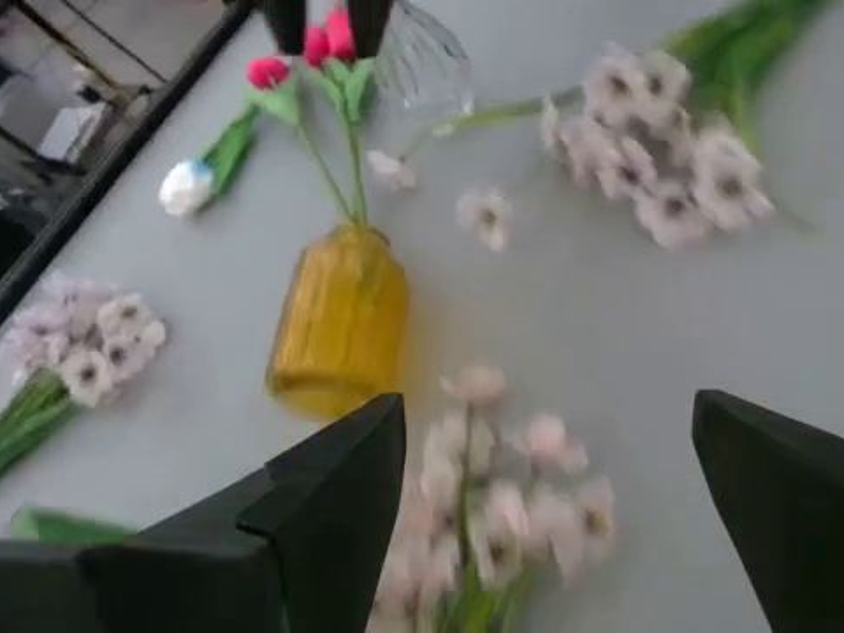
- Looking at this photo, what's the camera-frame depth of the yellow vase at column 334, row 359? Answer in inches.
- From where the picture was taken, the yellow vase at column 334, row 359 is about 10.0 inches away.
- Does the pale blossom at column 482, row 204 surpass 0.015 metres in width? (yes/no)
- yes
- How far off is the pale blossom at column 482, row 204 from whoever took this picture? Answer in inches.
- The pale blossom at column 482, row 204 sits 11.2 inches from the camera.
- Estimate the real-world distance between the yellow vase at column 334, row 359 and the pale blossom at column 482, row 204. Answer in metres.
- The real-world distance between the yellow vase at column 334, row 359 and the pale blossom at column 482, row 204 is approximately 0.104 metres.
